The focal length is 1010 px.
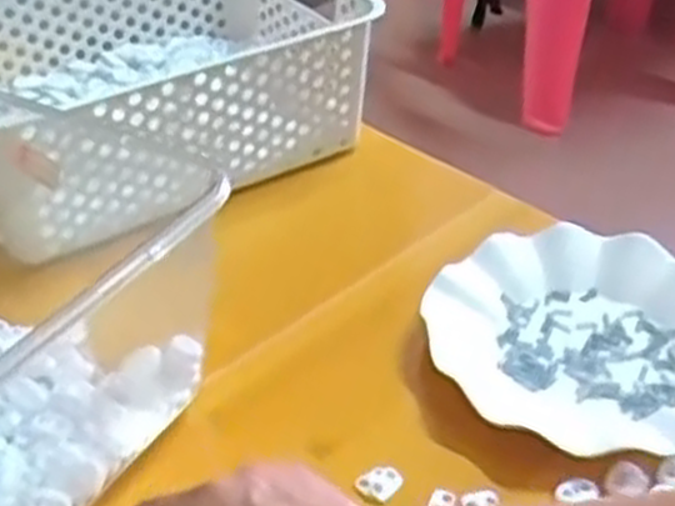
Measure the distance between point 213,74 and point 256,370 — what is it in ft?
0.625

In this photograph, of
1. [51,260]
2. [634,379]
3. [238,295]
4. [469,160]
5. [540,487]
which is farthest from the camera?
[469,160]

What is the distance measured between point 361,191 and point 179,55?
18.7 cm

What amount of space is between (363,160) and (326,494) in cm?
36.9

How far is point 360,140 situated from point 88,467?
1.126 ft

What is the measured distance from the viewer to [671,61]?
78.35 inches

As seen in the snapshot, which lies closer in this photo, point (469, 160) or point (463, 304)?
point (463, 304)

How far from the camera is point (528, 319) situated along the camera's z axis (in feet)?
1.978

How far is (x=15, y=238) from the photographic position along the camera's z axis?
25.33 inches

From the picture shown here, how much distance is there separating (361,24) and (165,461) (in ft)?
1.061

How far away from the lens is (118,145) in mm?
642

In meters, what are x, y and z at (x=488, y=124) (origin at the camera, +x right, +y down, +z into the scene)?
(0.275, -0.235, 1.824)

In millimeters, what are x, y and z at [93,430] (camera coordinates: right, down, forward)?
(-123, 89, 515)

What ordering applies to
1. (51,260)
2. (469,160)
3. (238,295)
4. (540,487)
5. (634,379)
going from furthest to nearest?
(469,160) > (238,295) > (51,260) > (634,379) > (540,487)

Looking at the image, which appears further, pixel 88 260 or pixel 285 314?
pixel 285 314

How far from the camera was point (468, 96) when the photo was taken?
1.992m

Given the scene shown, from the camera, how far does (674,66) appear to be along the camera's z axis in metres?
1.989

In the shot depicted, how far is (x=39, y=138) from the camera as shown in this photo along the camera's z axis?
59.5cm

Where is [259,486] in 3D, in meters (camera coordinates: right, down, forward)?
(-0.031, 0.094, 0.410)

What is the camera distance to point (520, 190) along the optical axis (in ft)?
6.323

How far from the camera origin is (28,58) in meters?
0.765

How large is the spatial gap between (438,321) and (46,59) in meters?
0.389

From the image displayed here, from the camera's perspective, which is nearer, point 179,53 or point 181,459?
point 181,459
